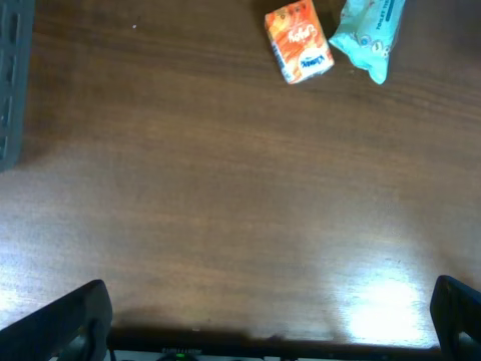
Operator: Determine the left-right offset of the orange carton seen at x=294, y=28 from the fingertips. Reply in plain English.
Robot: Maybe 2.2 centimeters to the right.
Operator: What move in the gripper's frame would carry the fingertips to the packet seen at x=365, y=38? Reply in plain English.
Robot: Shift 9.6 centimeters to the right, 5.7 centimeters up and 29.8 centimeters forward.
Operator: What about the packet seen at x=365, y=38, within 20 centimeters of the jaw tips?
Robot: No
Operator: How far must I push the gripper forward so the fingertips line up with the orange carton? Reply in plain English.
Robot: It's 30.6 centimeters.
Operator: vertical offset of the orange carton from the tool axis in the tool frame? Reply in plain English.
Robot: Roughly 6.6 centimeters up.
